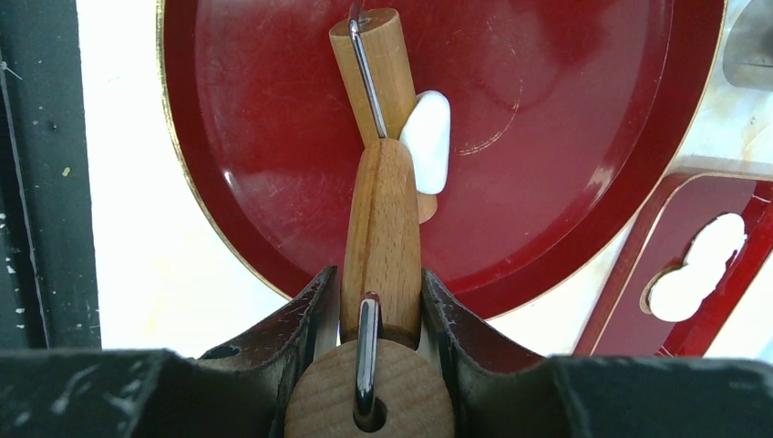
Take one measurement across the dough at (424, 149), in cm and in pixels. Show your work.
Physical size ~ 4.6 cm
Endpoints: (422, 193), (427, 91)
Apparent size = sqrt((427 - 422)**2 + (193 - 91)**2) = 102 px
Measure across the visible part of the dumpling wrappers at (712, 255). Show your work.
Physical size ~ 11.4 cm
Endpoints: (656, 316), (743, 222)
Apparent size = sqrt((743 - 656)**2 + (316 - 222)**2) = 128 px
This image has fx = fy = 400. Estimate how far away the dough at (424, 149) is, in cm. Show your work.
Depth = focal length * physical size / apparent size = 400 * 4.6 / 102 = 18.0 cm
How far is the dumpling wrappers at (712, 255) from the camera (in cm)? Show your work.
Depth = focal length * physical size / apparent size = 400 * 11.4 / 128 = 35.6 cm
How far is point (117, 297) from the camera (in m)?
0.219
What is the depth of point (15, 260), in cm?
19.6
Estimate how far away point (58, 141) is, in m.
0.183
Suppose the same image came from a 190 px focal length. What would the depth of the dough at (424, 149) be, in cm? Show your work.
Depth = focal length * physical size / apparent size = 190 * 4.6 / 102 = 8.6 cm
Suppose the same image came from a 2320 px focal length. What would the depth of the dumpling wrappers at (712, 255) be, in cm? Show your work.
Depth = focal length * physical size / apparent size = 2320 * 11.4 / 128 = 206.6 cm
